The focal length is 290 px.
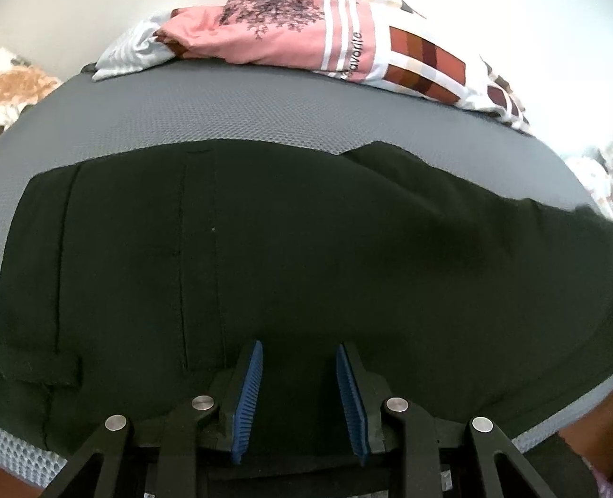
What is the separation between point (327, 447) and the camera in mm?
99

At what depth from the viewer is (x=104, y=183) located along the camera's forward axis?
143mm

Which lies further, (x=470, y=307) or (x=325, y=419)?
(x=470, y=307)

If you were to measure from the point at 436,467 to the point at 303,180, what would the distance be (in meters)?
0.15

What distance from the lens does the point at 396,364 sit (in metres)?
0.12

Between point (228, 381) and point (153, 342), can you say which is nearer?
point (228, 381)

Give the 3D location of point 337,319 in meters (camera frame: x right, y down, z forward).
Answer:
(0.014, 0.032, 0.129)

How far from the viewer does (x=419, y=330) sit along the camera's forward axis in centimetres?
13.3

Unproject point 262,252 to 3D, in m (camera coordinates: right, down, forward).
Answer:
(-0.021, 0.002, 0.139)

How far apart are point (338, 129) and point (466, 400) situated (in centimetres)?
26.8

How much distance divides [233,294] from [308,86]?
1.140 ft

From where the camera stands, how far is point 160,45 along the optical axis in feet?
1.16

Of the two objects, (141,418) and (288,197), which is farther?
(288,197)

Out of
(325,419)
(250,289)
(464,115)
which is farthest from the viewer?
(464,115)

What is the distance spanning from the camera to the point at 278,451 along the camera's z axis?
9.5 centimetres

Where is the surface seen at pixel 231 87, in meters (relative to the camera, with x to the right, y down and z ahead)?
(-0.094, -0.211, 0.328)

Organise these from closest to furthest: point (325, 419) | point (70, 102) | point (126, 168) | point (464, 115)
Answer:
point (325, 419)
point (126, 168)
point (70, 102)
point (464, 115)

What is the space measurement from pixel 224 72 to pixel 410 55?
11.42 inches

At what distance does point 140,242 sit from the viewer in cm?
13.0

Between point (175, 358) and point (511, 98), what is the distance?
76.7cm

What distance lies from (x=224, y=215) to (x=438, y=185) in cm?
14.7

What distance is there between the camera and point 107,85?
325mm

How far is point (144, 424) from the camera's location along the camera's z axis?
0.206ft
